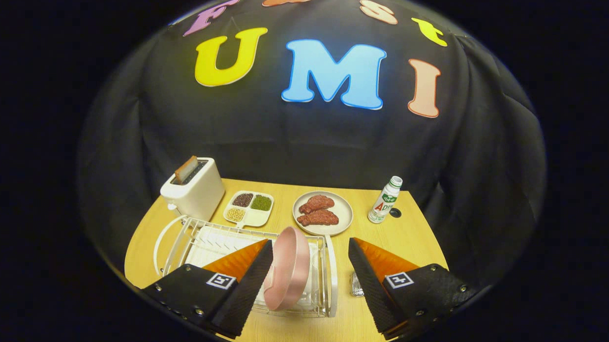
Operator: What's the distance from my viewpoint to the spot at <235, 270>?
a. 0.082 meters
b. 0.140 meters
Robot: a
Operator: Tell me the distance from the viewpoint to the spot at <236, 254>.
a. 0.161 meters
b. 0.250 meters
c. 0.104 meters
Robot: c
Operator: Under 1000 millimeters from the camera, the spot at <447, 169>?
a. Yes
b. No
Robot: a
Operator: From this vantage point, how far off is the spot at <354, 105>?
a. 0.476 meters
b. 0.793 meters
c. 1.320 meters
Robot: a
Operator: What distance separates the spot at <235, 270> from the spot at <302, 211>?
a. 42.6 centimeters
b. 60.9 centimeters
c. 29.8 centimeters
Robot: a
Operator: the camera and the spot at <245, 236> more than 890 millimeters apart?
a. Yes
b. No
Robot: b
